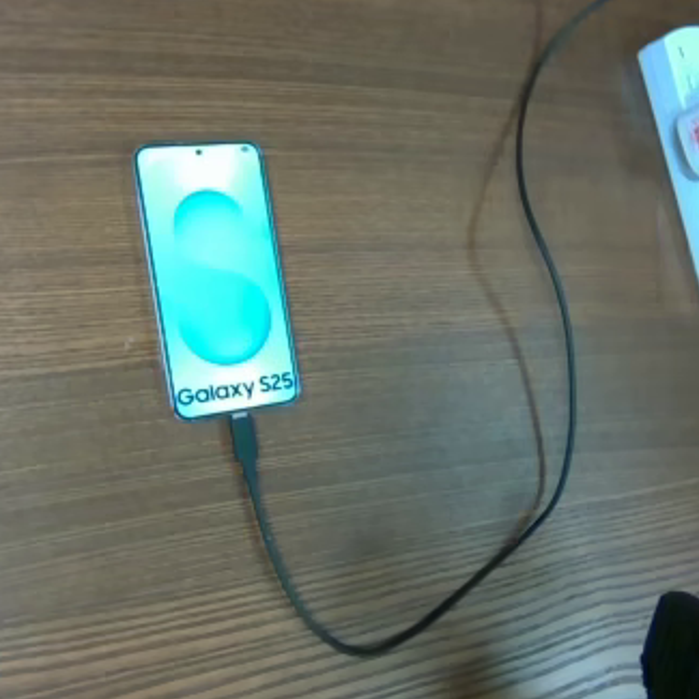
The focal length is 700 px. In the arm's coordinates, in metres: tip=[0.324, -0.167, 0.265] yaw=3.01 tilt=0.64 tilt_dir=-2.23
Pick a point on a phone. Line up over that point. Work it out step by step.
Phone: pixel (198, 179)
Spot straight below the gripper: (117, 492)
Gap right in the image ≈ 0.035 m
Gap up in the image ≈ 0.166 m
Image right, in the arm's axes = (cos(yaw), sin(yaw)) = (cos(3.01), sin(3.01)) = (-0.991, 0.131)
Image up, in the arm's axes = (-sin(yaw), cos(yaw)) = (-0.131, -0.991)
Move = gap right · image right + gap up · image up = 0.035 · (-0.991, 0.131) + 0.166 · (-0.131, -0.991) = (-0.056, -0.160) m
New position = tip + move = (0.324, -0.167) + (-0.056, -0.160) = (0.268, -0.327) m
Length of the move = √((-0.056)² + (-0.160)²) = 0.170 m
Lined up already (within 0.02 m)? 0.170 ≥ 0.02, so no
